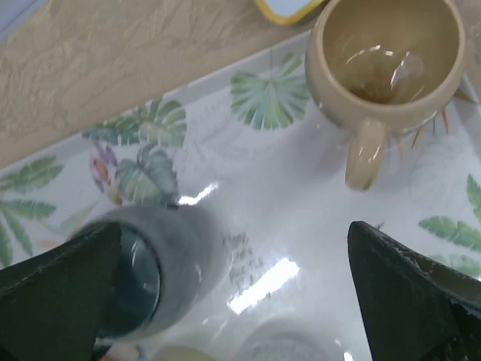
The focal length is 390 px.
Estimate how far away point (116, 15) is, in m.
0.371
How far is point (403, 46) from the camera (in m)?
0.288
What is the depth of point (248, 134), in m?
0.327
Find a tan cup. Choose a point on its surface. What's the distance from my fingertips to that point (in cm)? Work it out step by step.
Where the fingertips would meet: pixel (233, 231), depth ≈ 14.8 cm
Tan cup: pixel (392, 11), depth ≈ 25.5 cm
Ahead = object depth - fingertip depth = 25.5 - 14.8 = 10.7 cm
Right of the fingertips ≈ 10.1 cm
Down from the fingertips ≈ -12.9 cm
Distance = sqrt(ahead^2 + right^2 + down^2) = sqrt(10.7^2 + 10.1^2 + (-12.9)^2) = 19.6 cm
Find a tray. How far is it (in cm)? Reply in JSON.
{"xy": [240, 144], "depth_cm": 32.8}
